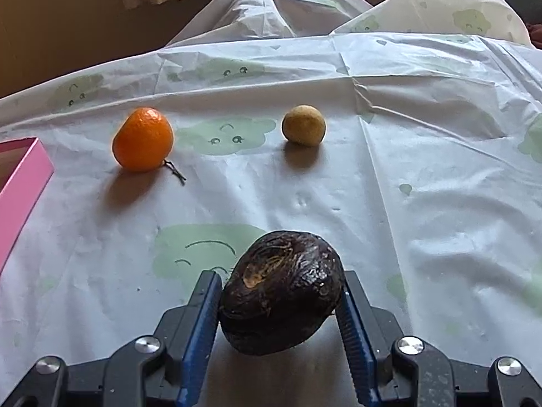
Q1. If this photo were converted to a disparity image with closer points shown lighter, which would be lighter, the dark wrinkled fruit at pixel (x=280, y=294) or the tangerine at pixel (x=142, y=139)?
A1. The dark wrinkled fruit

Q2. Scanning the picture right to left like Arabic text, which would you reach first, the tangerine at pixel (x=142, y=139) or the dark wrinkled fruit at pixel (x=280, y=294)?
A2. The dark wrinkled fruit

Q3. With a dark bar growing down from the image's top, would the dark wrinkled fruit at pixel (x=280, y=294) stay uncovered longer than the tangerine at pixel (x=142, y=139)?
A3. Yes

Q4. If objects in the photo were listed from top to bottom, which of the dark wrinkled fruit at pixel (x=280, y=294) or the tangerine at pixel (x=142, y=139) would come later?
A4. The dark wrinkled fruit

Q5. Would the tangerine at pixel (x=142, y=139) survive a crop that discards the left half of the image?
A5. No

Q6. If you ran a tape measure from the lens to each object, which of the tangerine at pixel (x=142, y=139) or the dark wrinkled fruit at pixel (x=280, y=294) would give the larger reading?
A6. The tangerine

